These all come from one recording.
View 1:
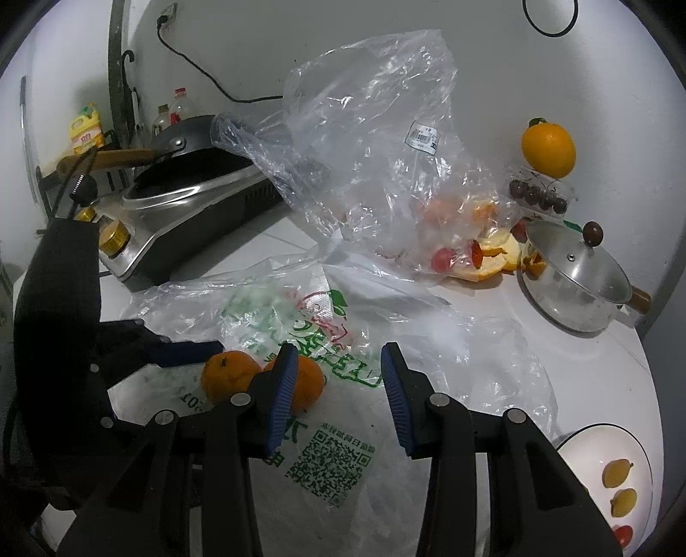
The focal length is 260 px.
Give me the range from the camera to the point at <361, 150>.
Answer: 0.234 metres
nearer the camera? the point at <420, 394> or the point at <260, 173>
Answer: the point at <420, 394>
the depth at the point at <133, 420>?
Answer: 0.139 metres
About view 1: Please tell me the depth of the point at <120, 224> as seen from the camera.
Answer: 0.205 metres
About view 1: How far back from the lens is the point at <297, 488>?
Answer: 0.123 metres
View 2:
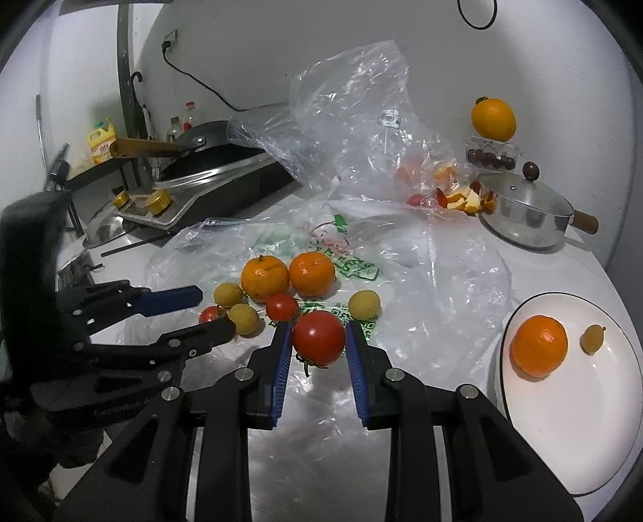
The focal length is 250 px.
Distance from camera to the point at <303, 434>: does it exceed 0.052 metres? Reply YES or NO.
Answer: YES
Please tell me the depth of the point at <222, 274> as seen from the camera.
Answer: 0.260 metres
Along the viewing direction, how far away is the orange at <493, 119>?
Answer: 0.310 metres
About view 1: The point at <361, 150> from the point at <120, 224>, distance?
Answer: 0.265 metres
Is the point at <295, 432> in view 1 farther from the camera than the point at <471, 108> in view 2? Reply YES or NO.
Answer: NO
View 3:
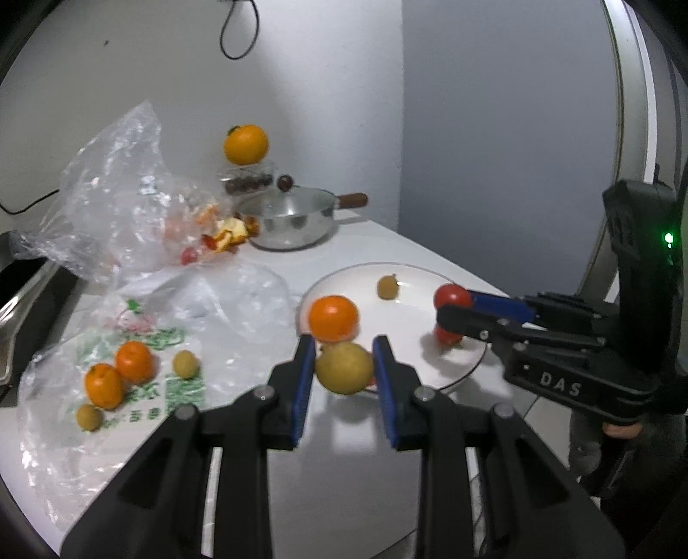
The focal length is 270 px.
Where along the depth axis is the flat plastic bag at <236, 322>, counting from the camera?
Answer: 0.231 metres
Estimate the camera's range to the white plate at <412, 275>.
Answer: 0.298 metres
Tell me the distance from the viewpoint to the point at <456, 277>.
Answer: 0.341 metres
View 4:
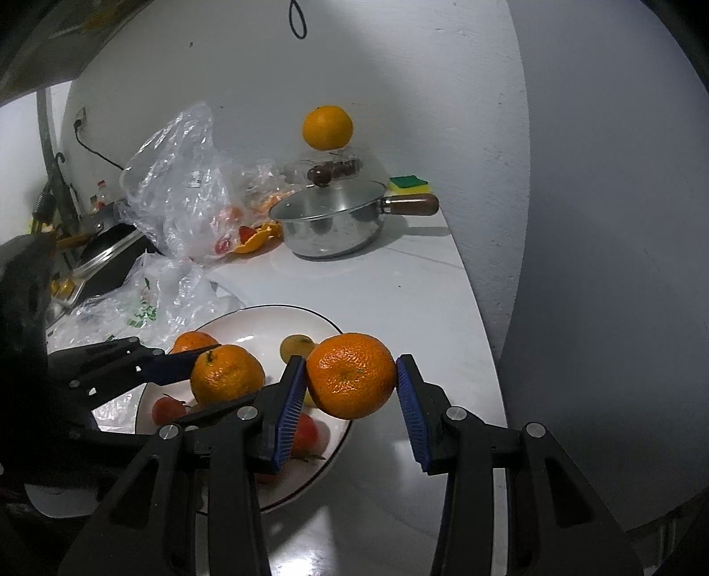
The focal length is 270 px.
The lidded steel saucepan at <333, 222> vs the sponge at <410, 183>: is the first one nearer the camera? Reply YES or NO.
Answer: YES
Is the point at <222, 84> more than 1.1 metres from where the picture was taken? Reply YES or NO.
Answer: NO
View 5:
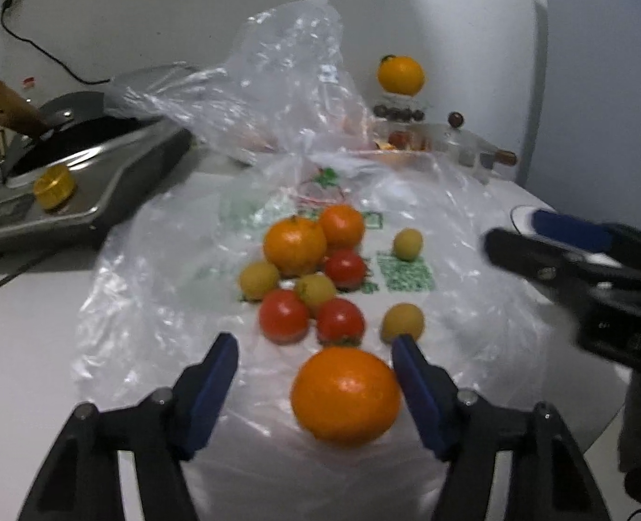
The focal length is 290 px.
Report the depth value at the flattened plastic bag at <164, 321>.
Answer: 0.111 metres
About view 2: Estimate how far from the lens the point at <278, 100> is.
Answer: 0.581 metres
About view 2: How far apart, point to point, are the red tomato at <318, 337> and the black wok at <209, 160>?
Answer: 0.421 metres
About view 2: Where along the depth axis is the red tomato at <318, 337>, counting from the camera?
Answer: 0.111 metres
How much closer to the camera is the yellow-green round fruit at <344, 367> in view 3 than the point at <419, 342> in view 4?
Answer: 0.099 metres
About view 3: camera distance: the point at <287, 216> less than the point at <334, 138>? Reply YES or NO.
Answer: YES
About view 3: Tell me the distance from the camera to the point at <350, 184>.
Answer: 0.775 metres
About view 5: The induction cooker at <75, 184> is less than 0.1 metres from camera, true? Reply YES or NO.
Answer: NO
